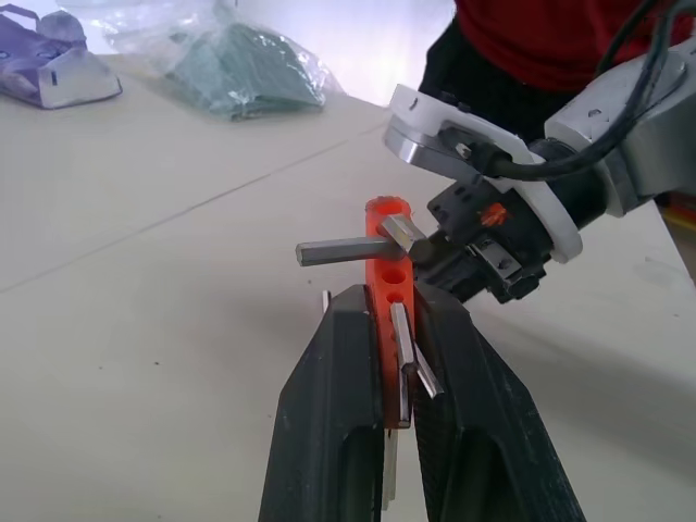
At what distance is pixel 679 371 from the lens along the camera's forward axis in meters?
0.274

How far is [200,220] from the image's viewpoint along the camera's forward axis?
29.6 centimetres

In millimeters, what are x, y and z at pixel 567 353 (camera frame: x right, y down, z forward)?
(134, 57, 261)

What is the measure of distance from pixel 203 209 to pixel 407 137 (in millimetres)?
187

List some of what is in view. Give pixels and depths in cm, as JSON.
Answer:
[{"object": "orange holder", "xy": [387, 272], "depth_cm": 8.8}]

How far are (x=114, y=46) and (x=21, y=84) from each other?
17.5 cm

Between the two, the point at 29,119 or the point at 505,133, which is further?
the point at 29,119

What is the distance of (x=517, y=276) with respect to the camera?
0.198m

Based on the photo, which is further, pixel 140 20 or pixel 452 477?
pixel 140 20

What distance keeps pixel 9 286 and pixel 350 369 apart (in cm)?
22.0

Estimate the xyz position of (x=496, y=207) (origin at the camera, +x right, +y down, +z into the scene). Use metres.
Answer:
(0.067, -0.025, 0.194)

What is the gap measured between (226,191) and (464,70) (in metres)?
0.643

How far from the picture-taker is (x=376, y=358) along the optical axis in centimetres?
6.8

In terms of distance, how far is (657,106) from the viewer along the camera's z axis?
0.172m

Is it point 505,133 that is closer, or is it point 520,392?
point 520,392

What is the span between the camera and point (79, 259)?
23.6 cm

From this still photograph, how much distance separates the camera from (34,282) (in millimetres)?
214

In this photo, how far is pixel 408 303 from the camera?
8.2cm
